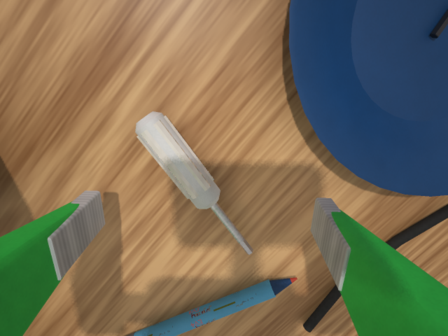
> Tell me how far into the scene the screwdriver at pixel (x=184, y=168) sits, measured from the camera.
approx. 130 millimeters
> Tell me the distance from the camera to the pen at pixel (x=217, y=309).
approx. 166 millimeters
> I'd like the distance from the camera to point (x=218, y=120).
approx. 140 millimeters
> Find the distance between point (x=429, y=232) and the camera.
approx. 170 millimeters
